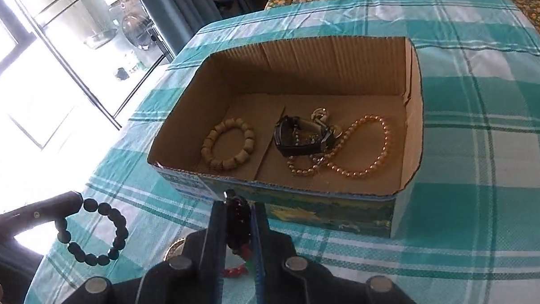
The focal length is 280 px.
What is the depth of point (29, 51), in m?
2.31
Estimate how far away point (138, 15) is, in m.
2.24
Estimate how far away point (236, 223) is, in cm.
11.8
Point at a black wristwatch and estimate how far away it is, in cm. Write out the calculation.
Position in the image: (285, 142)
Edge pixels: (274, 136), (334, 136)
Size in pixels = 334 − 274 = 60 px
Physical size ≈ 7.1 cm
Depth = focal length × physical size ÷ size in pixels = 280 × 7.1 ÷ 60 = 33.1 cm
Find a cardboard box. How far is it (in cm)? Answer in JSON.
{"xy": [354, 77], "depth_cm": 33.1}
